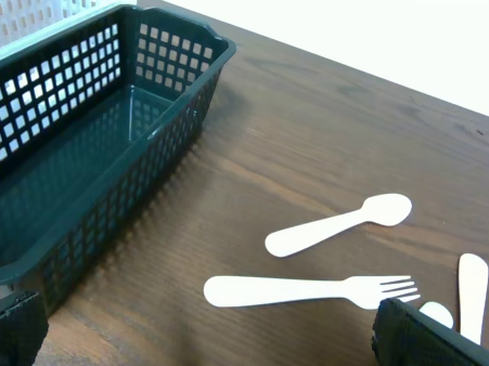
**Question:** Which is closer to the gripper's jaws: the fork, or the black basket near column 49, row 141?
**Answer:** the fork

**Question:** you're the gripper. is the spoon less than 40 cm from your fingertips? Return a boolean.
**Answer:** true

